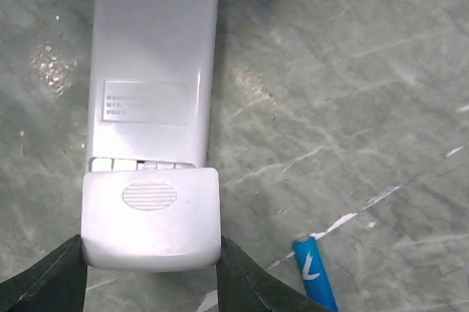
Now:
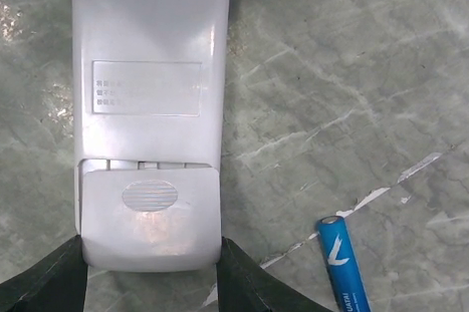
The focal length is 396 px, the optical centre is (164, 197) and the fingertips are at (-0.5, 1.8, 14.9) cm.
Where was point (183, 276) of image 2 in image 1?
[177, 286]
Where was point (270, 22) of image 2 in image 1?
[250, 75]
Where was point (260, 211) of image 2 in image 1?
[243, 231]
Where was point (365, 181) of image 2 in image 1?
[335, 206]
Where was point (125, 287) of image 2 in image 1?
[127, 295]
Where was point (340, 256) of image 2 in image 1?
[312, 271]
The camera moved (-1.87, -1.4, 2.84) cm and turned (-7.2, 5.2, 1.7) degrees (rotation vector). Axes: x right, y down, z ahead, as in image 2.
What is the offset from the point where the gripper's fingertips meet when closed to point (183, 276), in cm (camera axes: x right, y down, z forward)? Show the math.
In image 1: (177, 286)
Lens distortion: small
Without the rotation = (177, 286) rotated by (7.2, -5.2, -1.7) degrees = (143, 235)
Parallax in y = 235 - 276 = -41 px
Pixels from centre = 235 - 197 = 38 px
Depth = (focal length · move down - pixels from centre · move ahead) / parallax = (396 · (-1.4) - 38 · 2.84) / (-41) = (-554.4 - 107.92) / (-41) = -662.32 / (-41) = 16.2 cm
Right of the camera = (x - centre x) · depth / focal length = (183 - 164) · 16.2 / 396 = 0.8 cm
Down from the camera = (y - centre y) · depth / focal length = (276 - 197) · 16.2 / 396 = 3.2 cm
From the fingertips = (right, down, depth) - fingertips = (0.8, 3.2, 16.2) - (-0.5, 1.8, 14.9) = (1.3, 1.4, 1.3) cm
Between the fingers? maybe
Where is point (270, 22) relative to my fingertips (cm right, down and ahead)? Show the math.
In image 1: (250, 75)
Lens distortion: small
Without the rotation = (250, 75) rotated by (7.2, -5.2, -1.7) degrees = (212, 18)
Parallax in x = 212 - 270 = -58 px
Pixels from centre = 212 - 164 = 48 px
Depth = (focal length · move right - pixels from centre · move ahead) / parallax = (396 · (-1.87) - 48 · 2.84) / (-58) = (-740.52 - 136.32) / (-58) = -876.84 / (-58) = 15.1 cm
Right of the camera = (x - centre x) · depth / focal length = (270 - 164) · 15.1 / 396 = 4.0 cm
Down from the camera = (y - centre y) · depth / focal length = (22 - 197) · 15.1 / 396 = -6.7 cm
From the fingertips = (right, down, depth) - fingertips = (4.0, -6.7, 15.1) - (-0.5, 1.8, 14.9) = (4.5, -8.5, 0.2) cm
Between the fingers? no
